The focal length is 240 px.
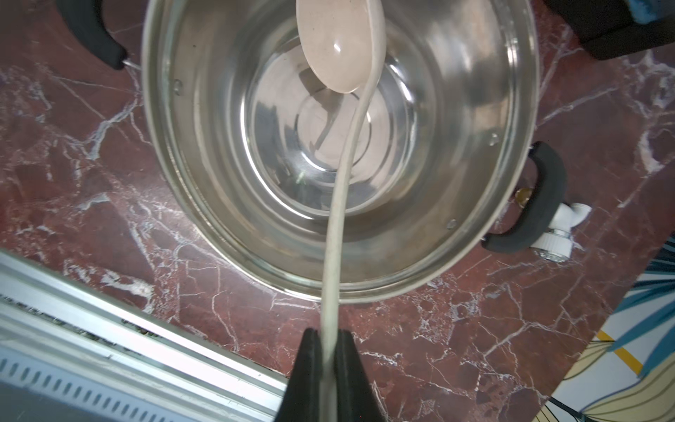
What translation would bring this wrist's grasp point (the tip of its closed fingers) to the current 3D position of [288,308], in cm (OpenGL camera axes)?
(-5.6, -6.9, -20.6)

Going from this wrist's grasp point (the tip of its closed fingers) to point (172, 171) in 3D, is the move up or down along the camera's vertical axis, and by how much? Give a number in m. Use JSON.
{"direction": "up", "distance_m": 0.072}

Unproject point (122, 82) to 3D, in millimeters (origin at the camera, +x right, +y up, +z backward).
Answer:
(-206, 115, -233)

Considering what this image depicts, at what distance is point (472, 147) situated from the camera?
20.5 cm

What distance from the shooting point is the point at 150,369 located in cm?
28.8

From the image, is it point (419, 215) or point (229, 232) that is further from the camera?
point (419, 215)

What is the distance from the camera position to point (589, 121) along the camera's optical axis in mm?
315

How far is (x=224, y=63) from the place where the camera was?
0.652 feet

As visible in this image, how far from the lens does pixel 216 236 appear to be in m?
0.16

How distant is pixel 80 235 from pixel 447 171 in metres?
0.38

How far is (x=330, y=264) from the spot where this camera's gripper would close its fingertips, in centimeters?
2.9

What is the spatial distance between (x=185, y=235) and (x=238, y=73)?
0.565 feet

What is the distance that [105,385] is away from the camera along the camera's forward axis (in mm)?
281

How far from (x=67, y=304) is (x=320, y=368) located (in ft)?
1.14

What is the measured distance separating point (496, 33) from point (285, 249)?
220mm

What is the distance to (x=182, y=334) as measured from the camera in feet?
0.94

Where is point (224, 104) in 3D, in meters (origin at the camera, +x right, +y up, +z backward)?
(-0.096, 0.086, -0.213)

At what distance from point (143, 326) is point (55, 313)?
8.7 centimetres

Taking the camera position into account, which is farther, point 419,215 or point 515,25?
point 419,215

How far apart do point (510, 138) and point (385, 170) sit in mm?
127

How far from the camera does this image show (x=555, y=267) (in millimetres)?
350

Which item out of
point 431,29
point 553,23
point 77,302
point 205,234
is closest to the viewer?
point 205,234

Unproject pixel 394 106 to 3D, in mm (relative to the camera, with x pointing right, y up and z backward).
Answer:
(72, 107, -270)

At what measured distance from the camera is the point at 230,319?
0.960ft

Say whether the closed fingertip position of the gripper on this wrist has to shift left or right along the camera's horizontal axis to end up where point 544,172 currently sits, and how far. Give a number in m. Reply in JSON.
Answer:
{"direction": "right", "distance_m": 0.163}

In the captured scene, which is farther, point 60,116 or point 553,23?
point 553,23

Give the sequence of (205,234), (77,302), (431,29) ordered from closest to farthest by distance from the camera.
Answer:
(205,234) < (431,29) < (77,302)
